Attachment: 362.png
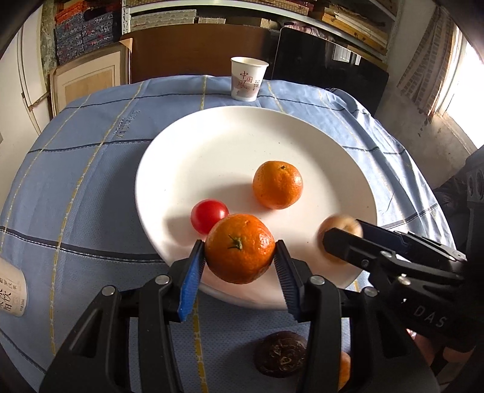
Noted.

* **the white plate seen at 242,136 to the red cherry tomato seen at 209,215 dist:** 15cm
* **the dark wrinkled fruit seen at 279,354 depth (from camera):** 9cm
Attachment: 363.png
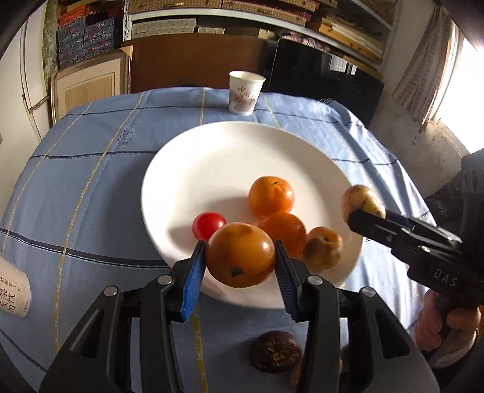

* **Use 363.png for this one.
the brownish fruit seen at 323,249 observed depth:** 15cm
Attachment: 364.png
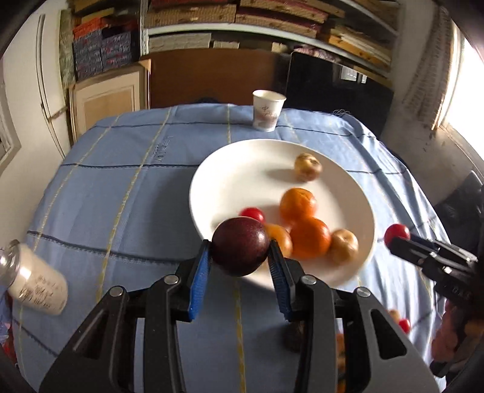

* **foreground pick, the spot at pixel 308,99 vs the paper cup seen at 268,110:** the paper cup seen at 268,110
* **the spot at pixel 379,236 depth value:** 24cm
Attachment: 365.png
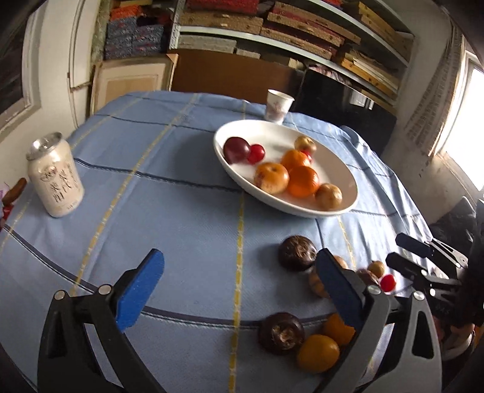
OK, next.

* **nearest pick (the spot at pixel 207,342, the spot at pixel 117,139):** the spot at pixel 207,342
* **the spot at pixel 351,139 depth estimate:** 57cm
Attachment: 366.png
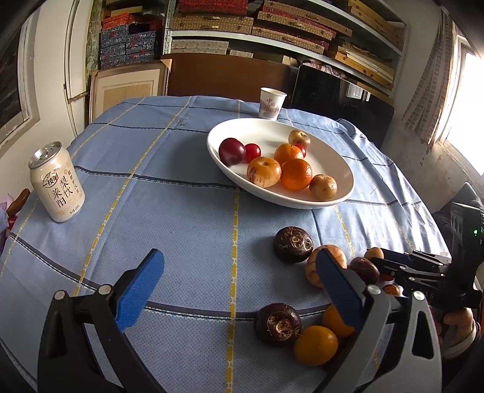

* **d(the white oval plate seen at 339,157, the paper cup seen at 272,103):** 23cm
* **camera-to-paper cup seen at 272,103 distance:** 44cm
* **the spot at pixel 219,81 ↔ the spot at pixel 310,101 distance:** 64cm
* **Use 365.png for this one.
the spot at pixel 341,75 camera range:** 108cm
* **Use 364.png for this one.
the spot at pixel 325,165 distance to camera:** 30cm
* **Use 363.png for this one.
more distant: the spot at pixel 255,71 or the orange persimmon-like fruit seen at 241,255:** the spot at pixel 255,71
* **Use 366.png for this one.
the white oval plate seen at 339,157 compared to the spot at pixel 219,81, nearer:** the white oval plate seen at 339,157
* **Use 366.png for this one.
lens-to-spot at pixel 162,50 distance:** 91cm
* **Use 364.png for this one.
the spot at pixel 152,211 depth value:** 23cm
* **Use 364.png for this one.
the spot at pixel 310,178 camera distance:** 27cm
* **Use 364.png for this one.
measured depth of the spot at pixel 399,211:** 27cm
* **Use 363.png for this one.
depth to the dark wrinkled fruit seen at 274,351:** 11cm
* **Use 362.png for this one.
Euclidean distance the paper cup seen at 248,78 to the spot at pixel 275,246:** 31cm
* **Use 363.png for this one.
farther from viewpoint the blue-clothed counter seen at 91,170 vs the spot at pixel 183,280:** the blue-clothed counter seen at 91,170
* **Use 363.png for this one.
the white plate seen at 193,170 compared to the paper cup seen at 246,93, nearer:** the white plate
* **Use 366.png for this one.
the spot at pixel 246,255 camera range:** 19cm
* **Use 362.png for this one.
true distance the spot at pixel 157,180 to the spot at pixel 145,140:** 11cm
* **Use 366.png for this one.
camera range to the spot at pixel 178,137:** 34cm
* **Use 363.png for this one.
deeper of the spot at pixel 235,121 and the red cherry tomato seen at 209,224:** the spot at pixel 235,121
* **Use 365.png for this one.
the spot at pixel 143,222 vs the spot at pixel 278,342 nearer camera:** the spot at pixel 278,342
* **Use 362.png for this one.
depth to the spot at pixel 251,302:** 10cm
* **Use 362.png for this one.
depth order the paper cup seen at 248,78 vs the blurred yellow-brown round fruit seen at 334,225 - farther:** the paper cup
